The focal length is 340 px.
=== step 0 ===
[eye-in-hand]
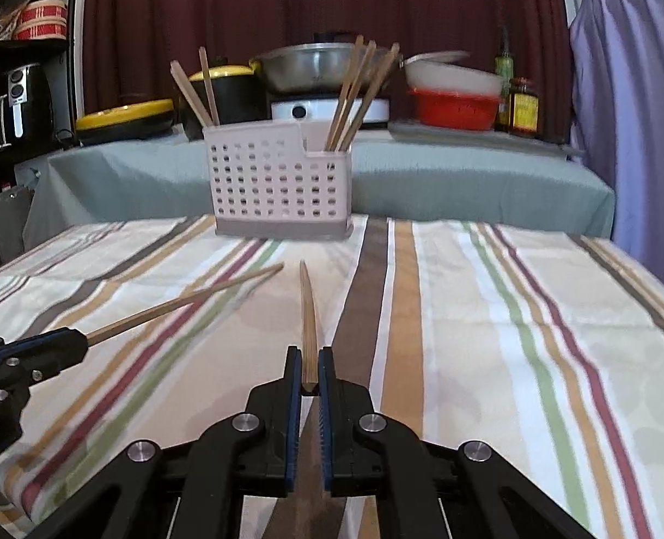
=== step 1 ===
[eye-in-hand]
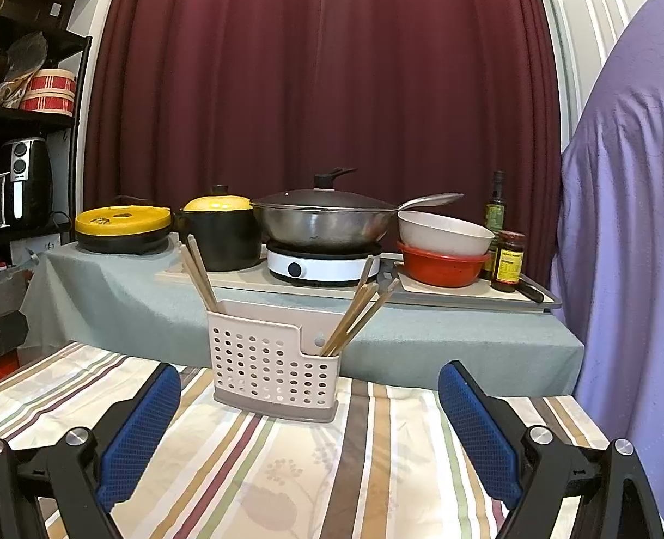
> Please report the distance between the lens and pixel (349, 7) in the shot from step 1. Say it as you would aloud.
Eighty-seven centimetres.
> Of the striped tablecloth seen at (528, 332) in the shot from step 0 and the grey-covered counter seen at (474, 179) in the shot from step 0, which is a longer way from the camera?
The grey-covered counter.
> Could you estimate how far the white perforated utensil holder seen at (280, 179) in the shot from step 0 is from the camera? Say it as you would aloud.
Thirty-nine centimetres.
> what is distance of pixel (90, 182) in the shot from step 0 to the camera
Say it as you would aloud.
Sixty-five centimetres.
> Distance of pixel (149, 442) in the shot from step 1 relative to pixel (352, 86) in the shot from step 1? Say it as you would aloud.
One hundred nine centimetres.
